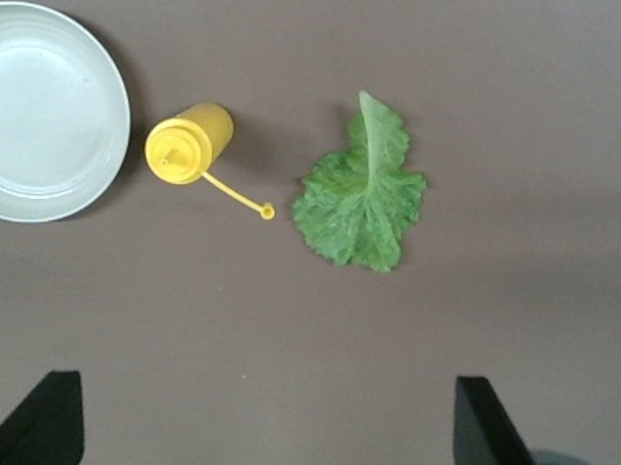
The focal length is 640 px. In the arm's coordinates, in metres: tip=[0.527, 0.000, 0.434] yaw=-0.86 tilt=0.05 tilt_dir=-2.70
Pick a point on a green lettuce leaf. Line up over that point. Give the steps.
Green lettuce leaf: at (357, 206)
Spot straight below the gripper: (306, 146)
Gap right in the picture ~ 0.047 m
Gap up in the picture ~ -0.053 m
Picture right, in the arm's axes = (cos(yaw), sin(yaw)) = (cos(-0.86), sin(-0.86)) = (0.652, -0.758)
Picture up, in the arm's axes = (-sin(yaw), cos(yaw)) = (0.758, 0.652)
Move = gap right * picture right + gap up * picture up = 0.047 * (0.652, -0.758) + (-0.053) * (0.758, 0.652) = (-0.010, -0.070) m
New position = tip + move = (0.527, 0.000) + (-0.010, -0.070) = (0.517, -0.070) m
Distance to move = sqrt((-0.010)**2 + (-0.070)**2) = 0.071 m
Lined up before moving (within 0.02 m)? 0.071 >= 0.02, so no
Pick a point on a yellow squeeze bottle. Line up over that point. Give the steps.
Yellow squeeze bottle: at (186, 143)
Spot straight below the gripper: (306, 146)
Gap right in the picture ~ -0.080 m
Gap up in the picture ~ 0.025 m
Picture right, in the arm's axes = (cos(yaw), sin(yaw)) = (cos(-0.86), sin(-0.86)) = (0.652, -0.758)
Picture up, in the arm's axes = (-sin(yaw), cos(yaw)) = (0.758, 0.652)
Move = gap right * picture right + gap up * picture up = -0.080 * (0.652, -0.758) + 0.025 * (0.758, 0.652) = (-0.033, 0.077) m
New position = tip + move = (0.527, 0.000) + (-0.033, 0.077) = (0.494, 0.077) m
Distance to move = sqrt((-0.033)**2 + 0.077**2) = 0.084 m
Lined up before moving (within 0.02 m)? 0.084 >= 0.02, so no
